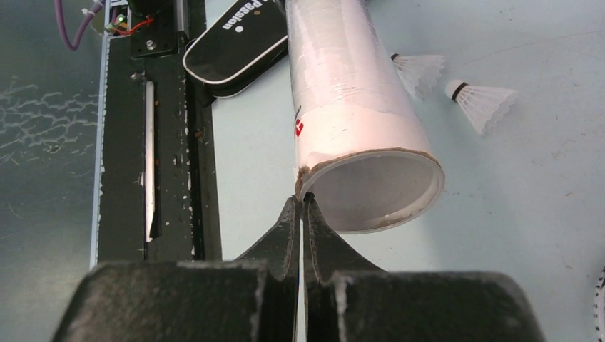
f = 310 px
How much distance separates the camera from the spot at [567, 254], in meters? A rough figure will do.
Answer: Approx. 0.35 meters.
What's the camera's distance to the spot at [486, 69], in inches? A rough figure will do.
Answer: Approx. 17 inches.
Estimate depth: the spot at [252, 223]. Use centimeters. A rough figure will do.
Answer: Approx. 38 centimeters.
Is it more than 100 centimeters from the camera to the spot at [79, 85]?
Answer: No.
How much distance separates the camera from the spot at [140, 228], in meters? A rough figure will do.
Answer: Approx. 0.38 meters.
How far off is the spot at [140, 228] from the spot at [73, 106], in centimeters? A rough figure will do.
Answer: Approx. 22 centimeters.
